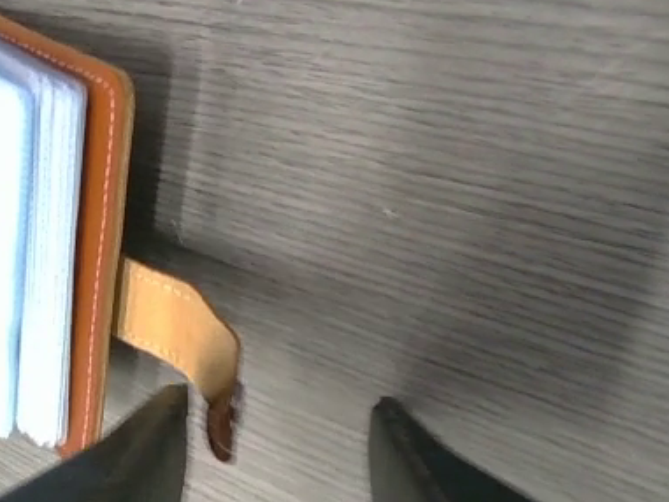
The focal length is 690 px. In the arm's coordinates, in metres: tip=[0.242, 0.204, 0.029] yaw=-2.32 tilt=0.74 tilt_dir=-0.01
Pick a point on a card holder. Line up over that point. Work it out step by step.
Card holder: pixel (123, 299)
Where the gripper would land: (313, 380)
Error right in the picture ≈ -0.040 m
Error up in the picture ≈ 0.018 m
Picture right, in the arm's axes = (cos(yaw), sin(yaw)) = (cos(-2.32), sin(-2.32)) = (-0.681, -0.732)
Picture up, in the arm's axes = (-sin(yaw), cos(yaw)) = (0.732, -0.681)
Move = error right × picture right + error up × picture up = -0.040 × (-0.681, -0.732) + 0.018 × (0.732, -0.681) = (0.040, 0.017) m
New position = tip + move = (0.242, 0.204) + (0.040, 0.017) = (0.282, 0.221) m
Distance to move = √(0.040² + 0.017²) = 0.043 m
Already lined up (within 0.02 m)? 0.043 ≥ 0.02, so no
